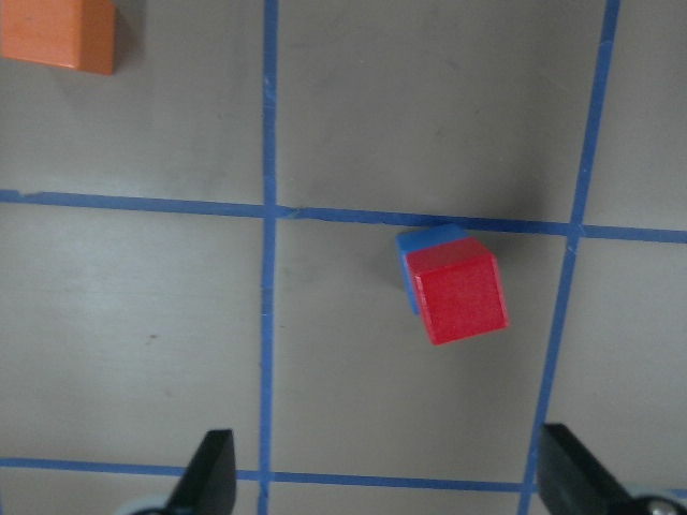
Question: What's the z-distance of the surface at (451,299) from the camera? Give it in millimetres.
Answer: Close to 307 millimetres.

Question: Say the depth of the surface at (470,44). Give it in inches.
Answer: Somewhere near 13.9 inches.

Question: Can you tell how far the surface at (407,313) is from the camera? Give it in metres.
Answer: 0.408 metres from the camera.

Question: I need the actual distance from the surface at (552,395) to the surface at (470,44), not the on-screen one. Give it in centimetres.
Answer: Close to 29.4 centimetres.

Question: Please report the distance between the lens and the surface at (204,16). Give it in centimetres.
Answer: 34.8 centimetres from the camera.

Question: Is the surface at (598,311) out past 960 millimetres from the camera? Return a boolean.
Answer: False

